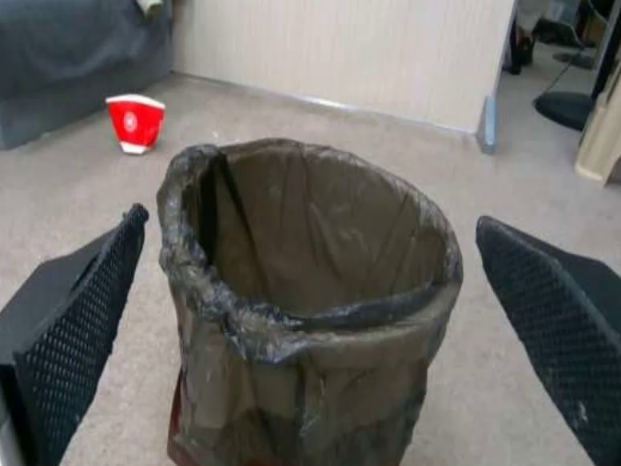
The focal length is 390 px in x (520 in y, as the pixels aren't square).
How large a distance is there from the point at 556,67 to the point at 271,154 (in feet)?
8.97

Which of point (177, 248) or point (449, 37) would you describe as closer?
point (177, 248)

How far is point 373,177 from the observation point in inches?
16.29

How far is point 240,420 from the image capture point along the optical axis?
257 millimetres

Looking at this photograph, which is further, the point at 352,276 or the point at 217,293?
the point at 352,276

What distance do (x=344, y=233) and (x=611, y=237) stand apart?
0.86 m

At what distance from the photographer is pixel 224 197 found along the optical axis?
0.40 meters

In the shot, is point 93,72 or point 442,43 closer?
point 93,72

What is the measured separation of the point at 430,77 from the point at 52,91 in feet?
3.84

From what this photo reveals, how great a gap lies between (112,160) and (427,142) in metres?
0.95

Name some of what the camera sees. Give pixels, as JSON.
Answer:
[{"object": "trash can", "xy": [310, 306]}]

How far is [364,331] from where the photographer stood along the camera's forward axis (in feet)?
0.74

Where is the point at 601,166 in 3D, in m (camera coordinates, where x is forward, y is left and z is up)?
(1.207, -0.861, 0.148)

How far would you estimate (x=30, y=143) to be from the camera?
962 millimetres

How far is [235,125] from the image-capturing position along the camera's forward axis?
1.22 metres

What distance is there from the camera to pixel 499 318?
70.4 centimetres

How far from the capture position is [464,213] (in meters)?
0.98

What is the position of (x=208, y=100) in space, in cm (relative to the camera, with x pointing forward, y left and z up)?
(136.9, 36.1, 35.4)
